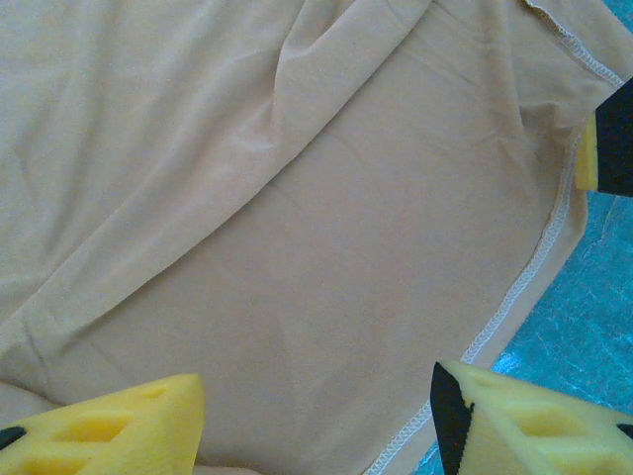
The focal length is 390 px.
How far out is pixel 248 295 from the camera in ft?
0.616

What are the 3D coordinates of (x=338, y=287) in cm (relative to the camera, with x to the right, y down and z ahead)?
(1.3, 2.4, 19.4)

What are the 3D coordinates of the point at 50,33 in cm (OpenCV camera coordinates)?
(-13.6, -10.7, 20.2)

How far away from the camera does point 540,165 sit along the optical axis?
0.221m

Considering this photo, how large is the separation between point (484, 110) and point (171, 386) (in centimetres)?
21.9

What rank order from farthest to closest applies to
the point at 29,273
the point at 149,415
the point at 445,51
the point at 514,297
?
1. the point at 445,51
2. the point at 514,297
3. the point at 29,273
4. the point at 149,415

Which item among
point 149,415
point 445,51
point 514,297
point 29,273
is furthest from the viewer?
point 445,51

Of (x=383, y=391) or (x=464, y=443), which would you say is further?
(x=383, y=391)

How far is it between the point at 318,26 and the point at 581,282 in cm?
20.4

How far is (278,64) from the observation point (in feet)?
0.698

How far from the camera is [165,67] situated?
0.205 m

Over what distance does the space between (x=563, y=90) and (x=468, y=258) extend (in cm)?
12.5

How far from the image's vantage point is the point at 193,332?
0.596 ft

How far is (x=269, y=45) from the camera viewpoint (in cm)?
21.4

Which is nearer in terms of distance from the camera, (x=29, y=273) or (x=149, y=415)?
(x=149, y=415)

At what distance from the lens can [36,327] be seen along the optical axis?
0.573ft

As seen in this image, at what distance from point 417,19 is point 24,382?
27.8cm

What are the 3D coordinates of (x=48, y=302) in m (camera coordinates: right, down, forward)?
(-0.121, 0.029, 0.177)

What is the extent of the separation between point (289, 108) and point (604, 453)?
0.625ft

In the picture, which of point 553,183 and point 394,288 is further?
point 553,183

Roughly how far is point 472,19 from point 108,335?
0.267 meters

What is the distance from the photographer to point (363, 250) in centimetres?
19.9

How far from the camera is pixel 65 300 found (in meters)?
0.178
